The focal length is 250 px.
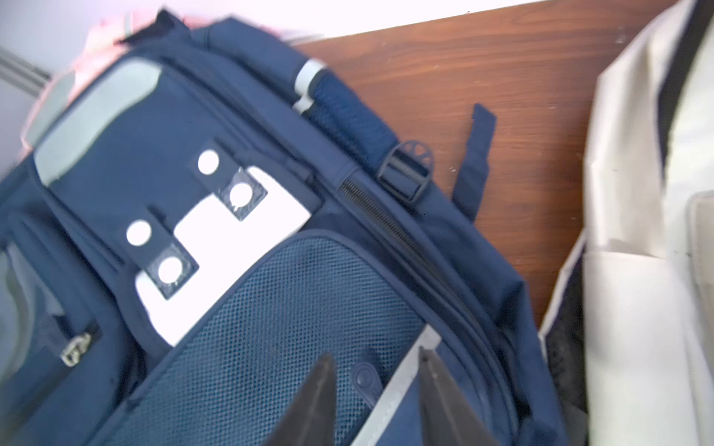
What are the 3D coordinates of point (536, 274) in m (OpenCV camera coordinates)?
(0.142, 0.041, 0.200)

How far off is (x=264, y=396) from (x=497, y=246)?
195mm

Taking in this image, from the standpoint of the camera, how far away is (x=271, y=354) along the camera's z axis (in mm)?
148

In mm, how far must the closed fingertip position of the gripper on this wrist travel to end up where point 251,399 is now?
90

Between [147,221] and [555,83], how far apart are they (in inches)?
14.04

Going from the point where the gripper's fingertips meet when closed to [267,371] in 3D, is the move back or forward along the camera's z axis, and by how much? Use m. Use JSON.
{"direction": "forward", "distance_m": 0.051}

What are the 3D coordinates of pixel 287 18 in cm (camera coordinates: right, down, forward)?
(-8.9, -23.7, 31.5)

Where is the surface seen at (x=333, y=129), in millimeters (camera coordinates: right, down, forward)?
(-19, -67, 199)

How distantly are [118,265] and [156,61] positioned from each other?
15.5cm

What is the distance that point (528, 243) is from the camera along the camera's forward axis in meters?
0.206

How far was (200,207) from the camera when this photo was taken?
0.171 meters

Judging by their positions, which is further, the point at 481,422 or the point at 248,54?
the point at 248,54

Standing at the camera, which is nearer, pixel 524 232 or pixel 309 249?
pixel 309 249

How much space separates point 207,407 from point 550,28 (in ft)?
1.327

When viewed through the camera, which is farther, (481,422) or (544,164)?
(544,164)

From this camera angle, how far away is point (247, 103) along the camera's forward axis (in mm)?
190

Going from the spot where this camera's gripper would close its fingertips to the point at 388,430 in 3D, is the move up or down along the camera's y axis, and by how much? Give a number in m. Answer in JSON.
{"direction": "down", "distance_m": 0.055}

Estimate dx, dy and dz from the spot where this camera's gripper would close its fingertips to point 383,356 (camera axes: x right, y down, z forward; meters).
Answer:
(0.015, 0.027, 0.057)

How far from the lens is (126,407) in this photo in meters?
0.135

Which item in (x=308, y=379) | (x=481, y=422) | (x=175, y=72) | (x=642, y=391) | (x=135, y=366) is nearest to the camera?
(x=481, y=422)

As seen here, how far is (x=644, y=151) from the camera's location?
0.493 ft

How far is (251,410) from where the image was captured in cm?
14.1

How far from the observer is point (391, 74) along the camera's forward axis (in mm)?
272

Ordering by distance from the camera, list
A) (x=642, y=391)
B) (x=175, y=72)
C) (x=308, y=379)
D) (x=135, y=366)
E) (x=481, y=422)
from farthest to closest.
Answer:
(x=175, y=72), (x=135, y=366), (x=642, y=391), (x=308, y=379), (x=481, y=422)

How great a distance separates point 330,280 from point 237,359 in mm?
69

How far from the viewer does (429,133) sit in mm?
246

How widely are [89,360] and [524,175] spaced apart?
0.346 meters
